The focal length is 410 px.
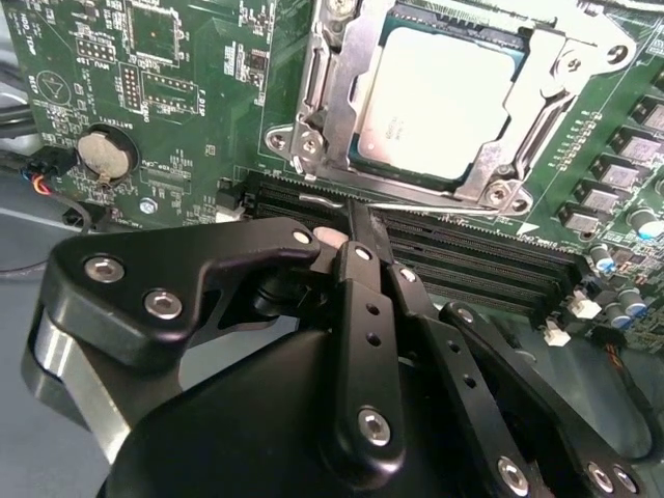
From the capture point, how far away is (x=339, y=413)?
6.3cm

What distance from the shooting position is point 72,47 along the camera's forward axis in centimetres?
14.0

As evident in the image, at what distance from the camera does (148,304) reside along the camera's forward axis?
2.72 inches

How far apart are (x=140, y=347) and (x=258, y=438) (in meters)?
0.024

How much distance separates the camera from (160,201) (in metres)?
0.180

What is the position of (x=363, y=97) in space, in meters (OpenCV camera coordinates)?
(0.011, -0.048, 0.132)

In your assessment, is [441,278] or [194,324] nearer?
[194,324]

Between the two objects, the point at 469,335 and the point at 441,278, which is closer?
the point at 469,335

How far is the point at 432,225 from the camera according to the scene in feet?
0.553

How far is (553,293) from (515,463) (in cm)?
12.8

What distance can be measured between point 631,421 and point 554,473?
0.129 m

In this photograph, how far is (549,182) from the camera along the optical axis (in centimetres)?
15.1

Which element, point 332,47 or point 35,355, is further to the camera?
point 332,47

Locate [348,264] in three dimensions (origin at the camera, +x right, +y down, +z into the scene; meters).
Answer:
(0.005, 0.005, 0.110)

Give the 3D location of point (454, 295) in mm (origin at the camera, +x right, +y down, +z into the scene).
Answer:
(58, 23, 193)

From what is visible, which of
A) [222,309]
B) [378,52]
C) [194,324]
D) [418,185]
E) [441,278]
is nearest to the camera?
[194,324]

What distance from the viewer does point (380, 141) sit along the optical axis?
140 millimetres

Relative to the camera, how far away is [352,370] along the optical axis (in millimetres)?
72

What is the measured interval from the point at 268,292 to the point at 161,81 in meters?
0.091

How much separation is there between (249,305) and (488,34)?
101mm

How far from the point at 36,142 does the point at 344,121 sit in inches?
5.70

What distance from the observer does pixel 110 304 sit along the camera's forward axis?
0.216ft

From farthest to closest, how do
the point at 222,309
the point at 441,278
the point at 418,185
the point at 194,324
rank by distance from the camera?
the point at 441,278 > the point at 418,185 > the point at 222,309 > the point at 194,324
